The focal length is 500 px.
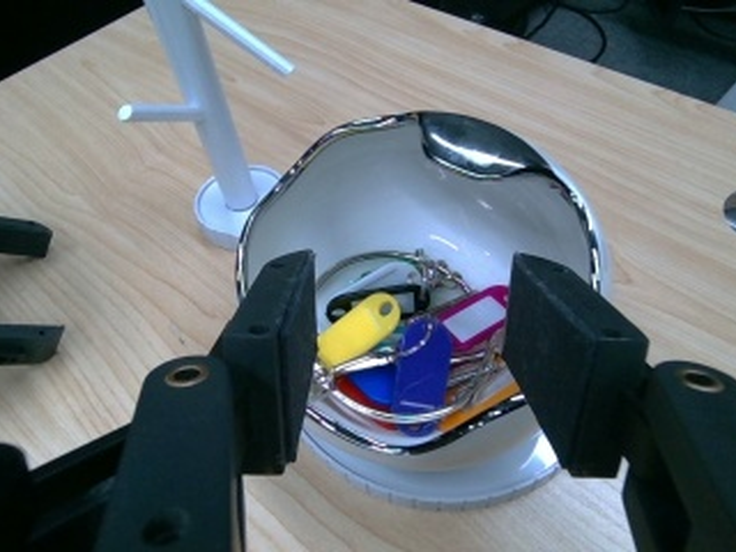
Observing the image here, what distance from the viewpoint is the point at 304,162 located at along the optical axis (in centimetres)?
20.2

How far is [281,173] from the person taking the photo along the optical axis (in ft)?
1.108

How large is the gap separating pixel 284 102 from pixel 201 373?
0.347 meters

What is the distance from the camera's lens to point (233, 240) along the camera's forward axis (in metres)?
0.292

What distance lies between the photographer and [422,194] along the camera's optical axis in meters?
0.229

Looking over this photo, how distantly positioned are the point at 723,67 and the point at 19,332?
5.666 ft

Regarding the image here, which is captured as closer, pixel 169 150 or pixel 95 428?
pixel 95 428

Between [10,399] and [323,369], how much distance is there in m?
0.176

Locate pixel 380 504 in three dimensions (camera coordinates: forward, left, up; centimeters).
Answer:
(21.4, -0.5, -9.8)

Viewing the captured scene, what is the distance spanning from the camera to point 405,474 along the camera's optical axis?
8.11 inches

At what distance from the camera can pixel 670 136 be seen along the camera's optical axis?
0.327 metres

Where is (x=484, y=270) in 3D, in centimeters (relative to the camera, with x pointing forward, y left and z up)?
(23.3, -5.4, 0.3)

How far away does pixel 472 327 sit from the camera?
0.218 meters

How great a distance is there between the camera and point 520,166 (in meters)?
0.160

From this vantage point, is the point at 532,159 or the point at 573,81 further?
the point at 573,81

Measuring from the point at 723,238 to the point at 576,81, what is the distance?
0.159 metres

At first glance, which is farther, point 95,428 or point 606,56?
point 606,56

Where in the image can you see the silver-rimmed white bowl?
(484,143)
